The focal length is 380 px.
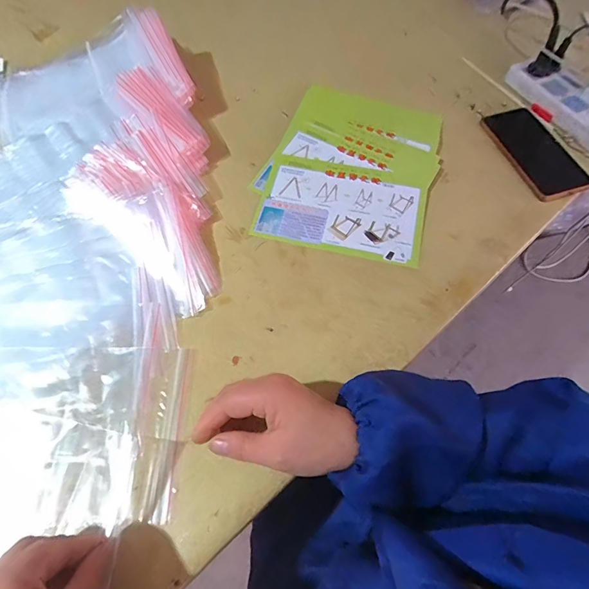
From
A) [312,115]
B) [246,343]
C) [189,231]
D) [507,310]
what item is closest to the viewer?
[246,343]

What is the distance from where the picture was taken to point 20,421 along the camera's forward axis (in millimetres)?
366

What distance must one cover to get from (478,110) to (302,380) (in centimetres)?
50.0

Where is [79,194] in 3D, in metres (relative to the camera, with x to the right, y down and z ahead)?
(-0.262, -0.122, 0.466)

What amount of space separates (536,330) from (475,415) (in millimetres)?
1049

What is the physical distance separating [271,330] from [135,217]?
0.212 meters

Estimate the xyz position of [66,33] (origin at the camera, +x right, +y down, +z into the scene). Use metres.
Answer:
(-0.401, -0.459, 0.672)

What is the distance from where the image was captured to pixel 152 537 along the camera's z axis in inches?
12.70

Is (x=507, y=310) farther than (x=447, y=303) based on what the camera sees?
Yes

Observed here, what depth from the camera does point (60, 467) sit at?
34.6 centimetres

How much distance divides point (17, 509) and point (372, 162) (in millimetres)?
535

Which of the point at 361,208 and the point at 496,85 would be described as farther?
the point at 496,85

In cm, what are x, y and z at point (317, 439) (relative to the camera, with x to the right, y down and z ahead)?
(1.7, 11.0, 29.0)

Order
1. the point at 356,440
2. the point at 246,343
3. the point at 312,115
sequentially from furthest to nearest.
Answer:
the point at 312,115 > the point at 246,343 > the point at 356,440

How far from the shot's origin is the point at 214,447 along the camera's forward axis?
30.9cm

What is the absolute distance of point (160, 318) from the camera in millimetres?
413

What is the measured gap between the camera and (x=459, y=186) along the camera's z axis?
19.71 inches

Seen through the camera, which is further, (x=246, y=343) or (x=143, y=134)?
(x=143, y=134)

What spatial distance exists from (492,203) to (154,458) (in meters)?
0.487

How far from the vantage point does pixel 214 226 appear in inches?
18.93

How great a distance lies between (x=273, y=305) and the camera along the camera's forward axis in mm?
430

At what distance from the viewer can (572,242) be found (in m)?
1.219

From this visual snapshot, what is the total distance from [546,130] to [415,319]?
1.252 ft
